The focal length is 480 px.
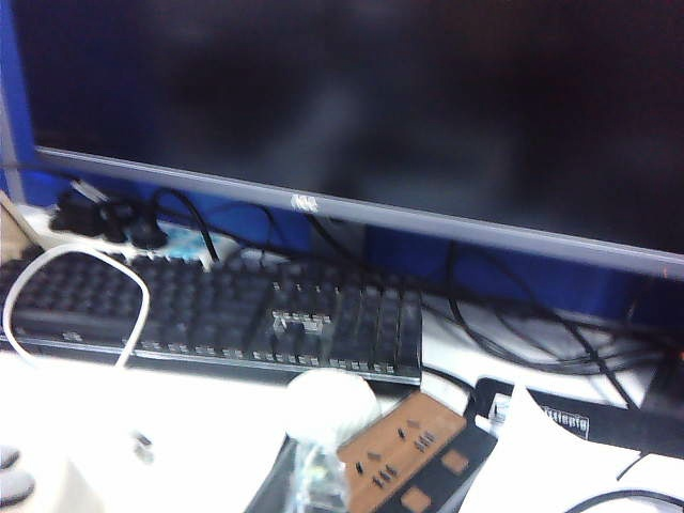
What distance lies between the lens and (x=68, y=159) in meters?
0.494

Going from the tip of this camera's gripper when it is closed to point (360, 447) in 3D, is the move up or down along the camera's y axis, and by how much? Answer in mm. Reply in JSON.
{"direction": "down", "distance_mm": 86}

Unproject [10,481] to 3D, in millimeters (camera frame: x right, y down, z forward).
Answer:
(-173, 116, 248)

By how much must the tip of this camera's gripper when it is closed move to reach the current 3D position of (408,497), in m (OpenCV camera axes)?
(0.044, 0.103, 0.186)

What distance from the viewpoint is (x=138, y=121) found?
45.2cm

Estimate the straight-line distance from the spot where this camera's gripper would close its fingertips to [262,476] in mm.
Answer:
265

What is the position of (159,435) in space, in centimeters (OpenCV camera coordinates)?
(-13.7, 13.1, 35.6)

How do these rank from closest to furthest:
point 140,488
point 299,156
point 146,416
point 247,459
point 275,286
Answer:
point 140,488
point 247,459
point 146,416
point 299,156
point 275,286

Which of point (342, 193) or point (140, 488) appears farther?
point (342, 193)

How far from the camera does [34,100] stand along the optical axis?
1.586 feet

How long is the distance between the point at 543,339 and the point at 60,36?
0.545m

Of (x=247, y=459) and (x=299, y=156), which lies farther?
(x=299, y=156)

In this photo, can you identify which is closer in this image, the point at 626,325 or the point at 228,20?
the point at 228,20

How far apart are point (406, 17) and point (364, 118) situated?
2.99 inches

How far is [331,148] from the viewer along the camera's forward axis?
0.400 meters

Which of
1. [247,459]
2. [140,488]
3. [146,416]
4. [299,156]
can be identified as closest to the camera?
[140,488]

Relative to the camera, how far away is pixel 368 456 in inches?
12.04

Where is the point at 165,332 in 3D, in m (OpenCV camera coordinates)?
(-0.156, 0.067, 0.416)

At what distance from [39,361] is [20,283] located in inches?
2.84

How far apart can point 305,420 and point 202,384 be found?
0.121 metres

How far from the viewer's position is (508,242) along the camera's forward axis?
37.9 centimetres

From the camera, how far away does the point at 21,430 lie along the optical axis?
35.2cm

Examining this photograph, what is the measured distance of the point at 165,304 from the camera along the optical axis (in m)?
0.445

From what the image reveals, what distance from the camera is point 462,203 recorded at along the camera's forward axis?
1.258 ft

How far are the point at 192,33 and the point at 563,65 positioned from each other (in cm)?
28.6

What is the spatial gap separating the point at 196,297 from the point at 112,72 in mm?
217

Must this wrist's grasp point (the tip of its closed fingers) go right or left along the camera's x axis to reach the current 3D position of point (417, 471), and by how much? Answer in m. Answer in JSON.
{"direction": "right", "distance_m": 0.051}
